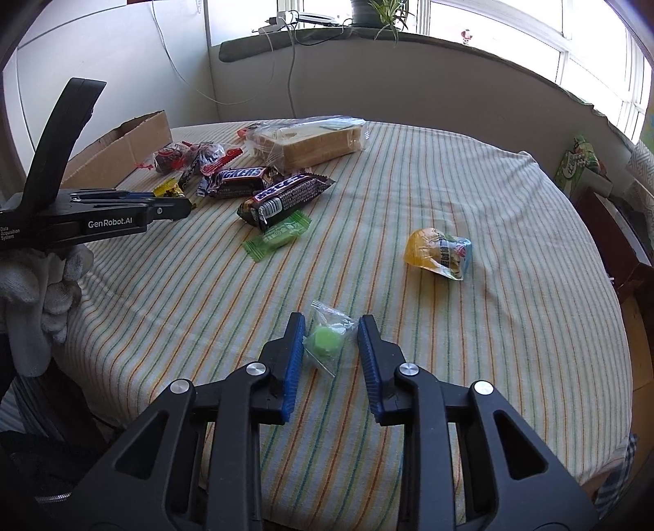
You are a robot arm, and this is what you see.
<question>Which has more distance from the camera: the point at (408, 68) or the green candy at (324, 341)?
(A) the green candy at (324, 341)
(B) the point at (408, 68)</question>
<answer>B</answer>
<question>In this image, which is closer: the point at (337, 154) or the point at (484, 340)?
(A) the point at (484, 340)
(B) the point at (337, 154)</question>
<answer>A</answer>
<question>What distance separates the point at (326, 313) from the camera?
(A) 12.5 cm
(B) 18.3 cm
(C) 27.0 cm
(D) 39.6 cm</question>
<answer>A</answer>
